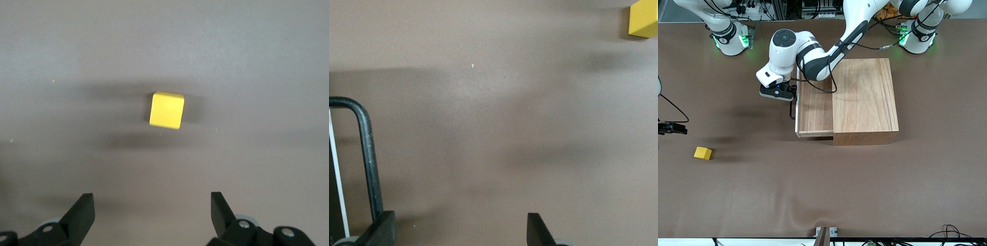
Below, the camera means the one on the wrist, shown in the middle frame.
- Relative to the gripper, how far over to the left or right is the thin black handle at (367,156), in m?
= left: 0.058
